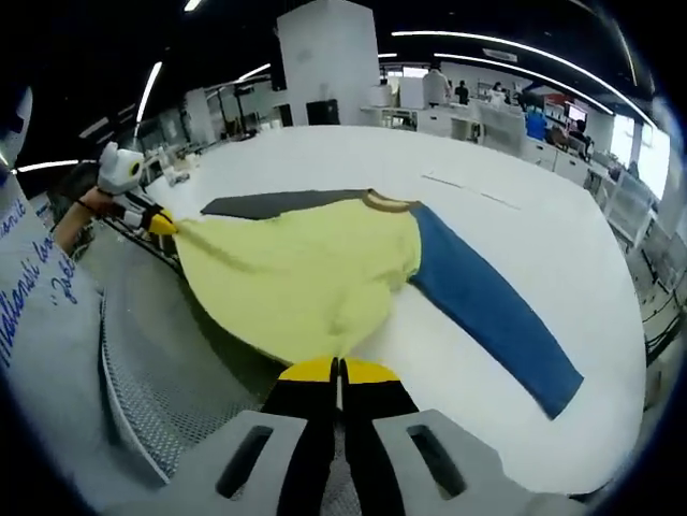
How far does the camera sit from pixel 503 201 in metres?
0.46

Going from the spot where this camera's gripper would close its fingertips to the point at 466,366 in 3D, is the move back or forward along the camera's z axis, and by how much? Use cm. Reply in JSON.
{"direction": "forward", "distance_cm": 8.1}

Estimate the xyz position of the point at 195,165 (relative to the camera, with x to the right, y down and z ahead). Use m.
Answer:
(-0.884, -0.572, 1.102)

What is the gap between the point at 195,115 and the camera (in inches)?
171.19

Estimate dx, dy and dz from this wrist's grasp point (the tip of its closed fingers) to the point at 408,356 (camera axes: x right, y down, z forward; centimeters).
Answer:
(6.6, 5.5, 10.5)

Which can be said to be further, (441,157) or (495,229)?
(441,157)

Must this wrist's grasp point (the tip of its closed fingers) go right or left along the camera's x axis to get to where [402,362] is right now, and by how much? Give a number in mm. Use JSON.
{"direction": "right", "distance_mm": 57}

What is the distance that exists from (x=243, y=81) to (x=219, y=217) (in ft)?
21.64

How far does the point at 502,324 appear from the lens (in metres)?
0.23

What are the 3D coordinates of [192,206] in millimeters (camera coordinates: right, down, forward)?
(-485, -169, 620)

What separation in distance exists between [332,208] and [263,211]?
169mm

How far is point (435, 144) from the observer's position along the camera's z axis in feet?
2.74

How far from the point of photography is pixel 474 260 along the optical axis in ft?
1.06

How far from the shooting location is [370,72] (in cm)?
248.3

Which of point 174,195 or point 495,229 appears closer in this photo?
point 495,229

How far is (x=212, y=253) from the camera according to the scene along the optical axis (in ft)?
0.98

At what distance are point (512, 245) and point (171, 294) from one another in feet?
2.14

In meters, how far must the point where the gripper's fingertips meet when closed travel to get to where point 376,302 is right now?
0.15

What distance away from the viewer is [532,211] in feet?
1.39

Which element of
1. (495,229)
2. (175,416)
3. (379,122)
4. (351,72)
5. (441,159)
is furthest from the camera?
(379,122)

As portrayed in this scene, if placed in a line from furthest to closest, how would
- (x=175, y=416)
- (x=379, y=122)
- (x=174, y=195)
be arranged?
1. (x=379, y=122)
2. (x=174, y=195)
3. (x=175, y=416)

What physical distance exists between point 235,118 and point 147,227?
6.59m

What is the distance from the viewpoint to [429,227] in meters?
0.40

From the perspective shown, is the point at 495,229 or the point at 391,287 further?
the point at 495,229

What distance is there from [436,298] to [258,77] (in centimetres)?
692.0

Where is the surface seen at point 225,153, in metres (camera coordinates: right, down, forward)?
(-0.712, -0.655, 1.178)

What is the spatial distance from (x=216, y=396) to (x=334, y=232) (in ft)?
1.05
